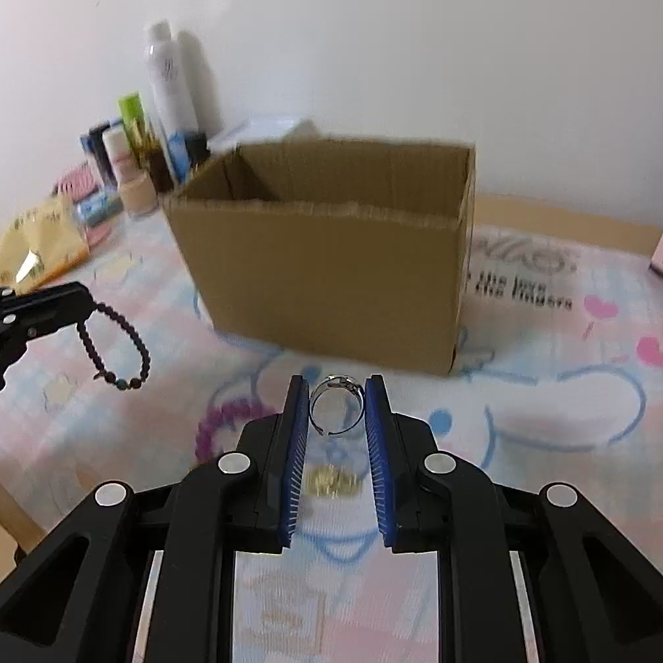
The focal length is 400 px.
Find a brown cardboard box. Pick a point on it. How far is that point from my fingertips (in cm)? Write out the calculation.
Where the fingertips would meet: pixel (338, 401), depth: about 12.9 cm
Brown cardboard box: pixel (323, 247), depth: about 20.2 cm
Forward = object depth - fingertip depth = 20.2 - 12.9 = 7.3 cm
Right of the fingertips: about -0.7 cm
Down from the fingertips: about -5.8 cm
Total distance = sqrt(forward^2 + right^2 + down^2) = sqrt(7.3^2 + (-0.7)^2 + (-5.8)^2) = 9.3 cm
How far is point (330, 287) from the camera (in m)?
0.221
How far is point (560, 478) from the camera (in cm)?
18.3
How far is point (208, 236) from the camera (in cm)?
22.8
